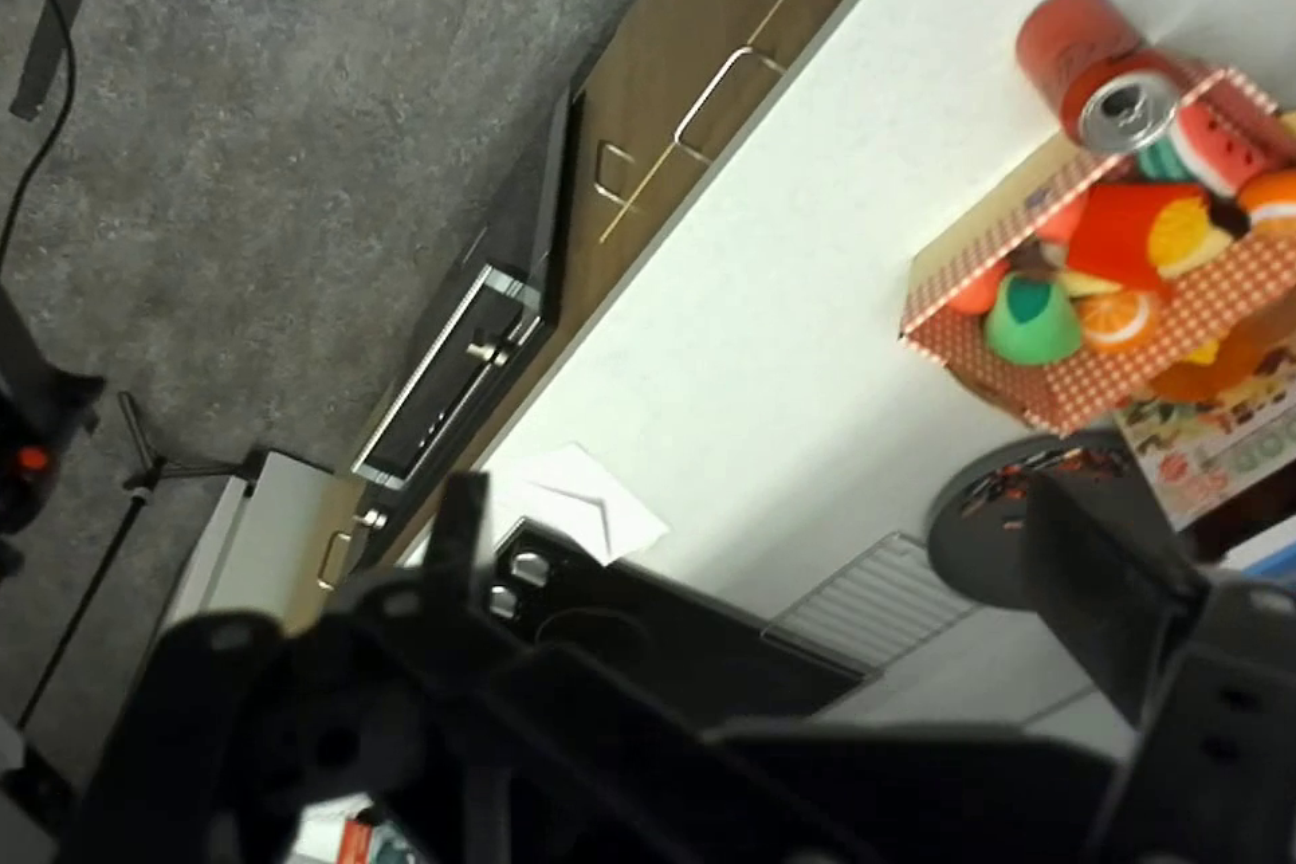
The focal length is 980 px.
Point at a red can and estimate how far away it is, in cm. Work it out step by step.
Pixel: (1099, 74)
Opposite edges: (1055, 113), (1138, 32)
Size in the image = sqrt((1138 - 1055)^2 + (113 - 32)^2) = 116 px
Real size: about 7.0 cm
Distance = focal length * real size / size in the image = 980 * 7.0 / 116 = 59.1 cm
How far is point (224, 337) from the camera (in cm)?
232.6
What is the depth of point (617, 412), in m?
0.963
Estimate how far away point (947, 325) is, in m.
0.783
